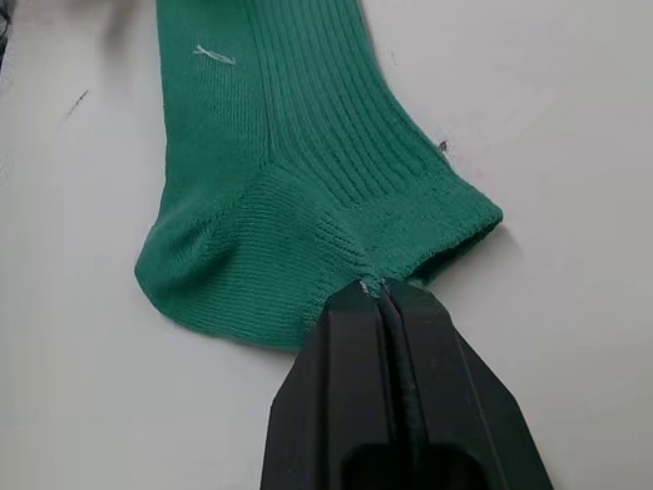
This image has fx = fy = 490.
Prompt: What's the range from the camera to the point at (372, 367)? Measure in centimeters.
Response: The depth of the point at (372, 367) is 6.6 centimeters.

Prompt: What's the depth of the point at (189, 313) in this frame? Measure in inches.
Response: Relative to the camera, the point at (189, 313) sits at a depth of 5.3 inches.

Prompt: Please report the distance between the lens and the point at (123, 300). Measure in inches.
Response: The z-distance from the camera to the point at (123, 300) is 6.2 inches.

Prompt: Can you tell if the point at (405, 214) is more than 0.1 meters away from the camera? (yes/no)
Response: Yes

